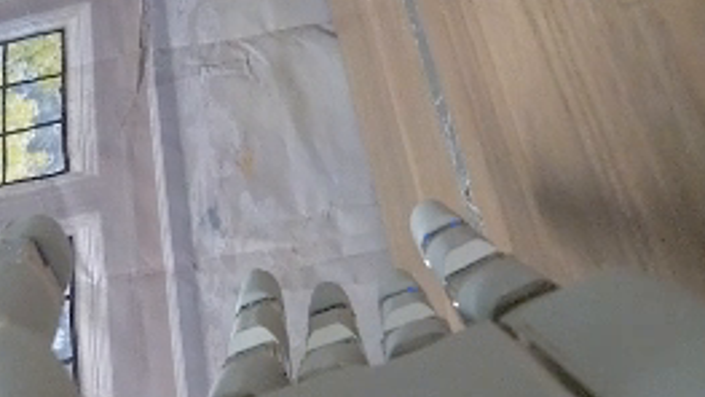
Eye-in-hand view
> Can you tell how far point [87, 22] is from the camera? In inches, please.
24.6 in.
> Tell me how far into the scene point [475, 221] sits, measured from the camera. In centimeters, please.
30.2 cm.
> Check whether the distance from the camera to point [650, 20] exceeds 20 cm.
No.
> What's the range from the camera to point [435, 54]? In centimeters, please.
31.4 cm.
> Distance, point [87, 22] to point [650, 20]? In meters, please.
0.610 m.
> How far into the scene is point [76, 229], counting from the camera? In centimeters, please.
54.2 cm.
